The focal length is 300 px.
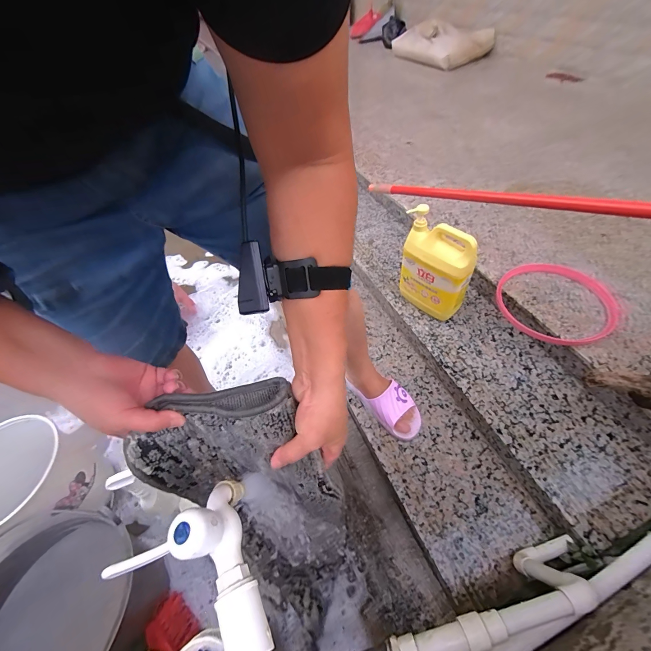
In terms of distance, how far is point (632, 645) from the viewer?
0.33m

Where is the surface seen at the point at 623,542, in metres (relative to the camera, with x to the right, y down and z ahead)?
(0.505, 0.367, 0.516)

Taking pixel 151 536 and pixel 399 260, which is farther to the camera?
pixel 399 260

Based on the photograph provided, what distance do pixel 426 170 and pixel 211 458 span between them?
1221 millimetres

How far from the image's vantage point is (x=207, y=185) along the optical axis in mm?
347

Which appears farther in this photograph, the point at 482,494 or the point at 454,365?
the point at 454,365

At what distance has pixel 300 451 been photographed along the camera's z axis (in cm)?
29.7

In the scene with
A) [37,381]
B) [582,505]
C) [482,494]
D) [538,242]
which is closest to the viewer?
[37,381]

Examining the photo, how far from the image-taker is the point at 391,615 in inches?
24.35

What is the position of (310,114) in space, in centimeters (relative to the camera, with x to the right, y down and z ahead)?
(-1.1, -15.8, 22.8)

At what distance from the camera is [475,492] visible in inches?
25.72

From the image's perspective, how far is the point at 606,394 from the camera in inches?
25.49

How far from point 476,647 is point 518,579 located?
241 mm

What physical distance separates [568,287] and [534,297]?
84 millimetres

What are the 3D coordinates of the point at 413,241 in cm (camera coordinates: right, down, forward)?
(22.2, -21.2, 76.6)

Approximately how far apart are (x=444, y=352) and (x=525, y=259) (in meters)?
0.36

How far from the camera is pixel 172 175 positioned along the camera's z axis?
1.093ft

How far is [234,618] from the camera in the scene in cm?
22.0

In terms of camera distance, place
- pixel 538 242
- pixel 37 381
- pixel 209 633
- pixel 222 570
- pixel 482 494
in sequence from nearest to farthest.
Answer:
pixel 222 570, pixel 37 381, pixel 209 633, pixel 482 494, pixel 538 242

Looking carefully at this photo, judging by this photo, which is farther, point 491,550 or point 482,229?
point 482,229

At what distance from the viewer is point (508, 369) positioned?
2.429 feet

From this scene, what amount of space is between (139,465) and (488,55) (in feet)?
7.90

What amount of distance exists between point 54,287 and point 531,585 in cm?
89.4
